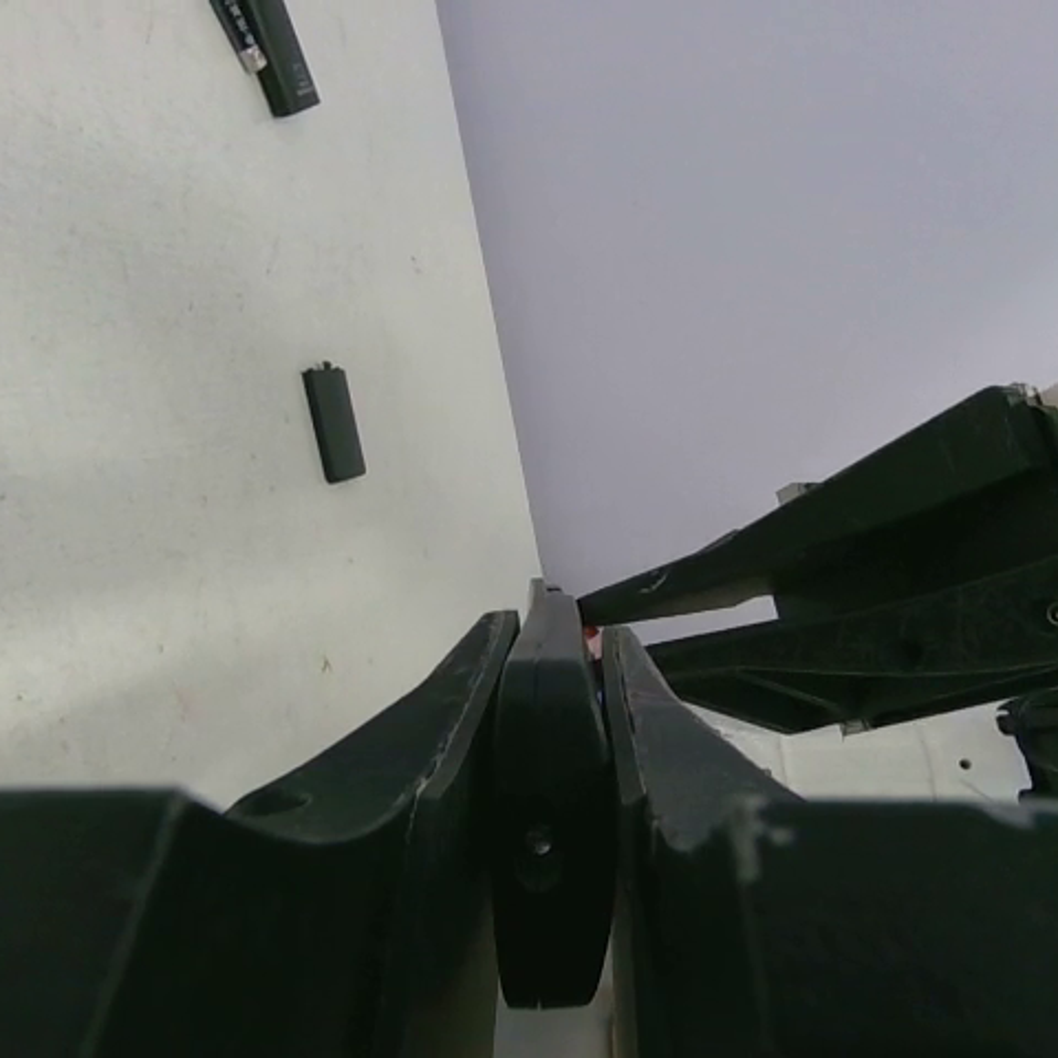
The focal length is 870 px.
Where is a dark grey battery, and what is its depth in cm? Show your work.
Location: (327, 391)
Endpoints: (322, 366), (347, 480)
Size in the image = sqrt((347 - 322)^2 + (480 - 366)^2) = 117 px
Actual size: about 5.7 cm
Depth = focal length * actual size / size in the image = 870 * 5.7 / 117 = 42.4 cm
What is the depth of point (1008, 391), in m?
0.203
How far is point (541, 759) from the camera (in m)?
0.092
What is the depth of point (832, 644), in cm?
21.2
